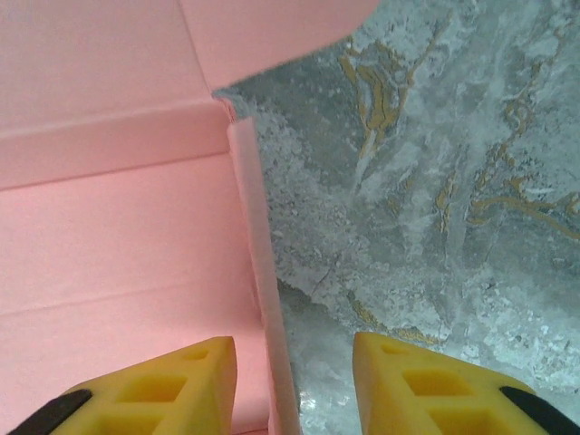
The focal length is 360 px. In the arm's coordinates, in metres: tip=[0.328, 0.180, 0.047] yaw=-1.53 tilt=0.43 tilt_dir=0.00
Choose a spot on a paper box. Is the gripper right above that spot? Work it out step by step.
Paper box: pixel (136, 253)
Spot straight below the gripper: (293, 316)
Offset right in the image ≈ -0.052 m
Offset up in the image ≈ 0.024 m
Image right, in the arm's axes = (cos(yaw), sin(yaw)) = (cos(-1.53), sin(-1.53)) = (0.041, -0.999)
Image up, in the arm's axes = (-sin(yaw), cos(yaw)) = (0.999, 0.041)
Move = offset right × image right + offset up × image up = -0.052 × (0.041, -0.999) + 0.024 × (0.999, 0.041) = (0.022, 0.053) m
Goal = tip + move = (0.328, 0.180) + (0.022, 0.053) = (0.350, 0.233) m
Length of the move = √(0.022² + 0.053²) = 0.057 m
Lined up (within 0.02 m)? 0.057 ≥ 0.02, so no
